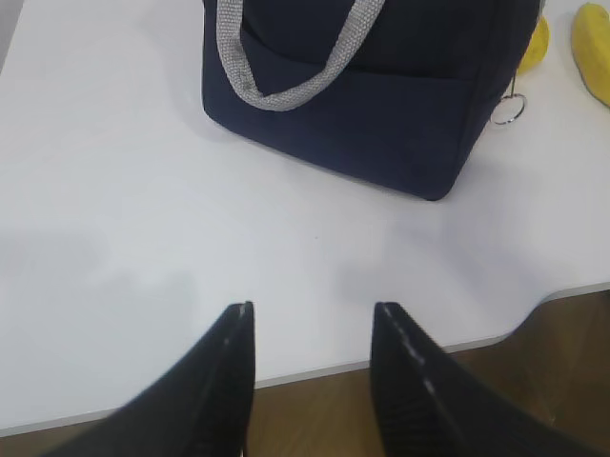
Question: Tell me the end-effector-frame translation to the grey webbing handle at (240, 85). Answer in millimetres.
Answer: Move the gripper 43 mm left, 46 mm up and 195 mm forward.

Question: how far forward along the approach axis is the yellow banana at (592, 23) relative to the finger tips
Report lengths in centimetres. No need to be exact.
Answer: About 36 cm.

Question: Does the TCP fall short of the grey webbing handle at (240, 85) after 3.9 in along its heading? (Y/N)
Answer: Y

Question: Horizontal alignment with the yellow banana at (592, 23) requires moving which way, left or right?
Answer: My answer: right.

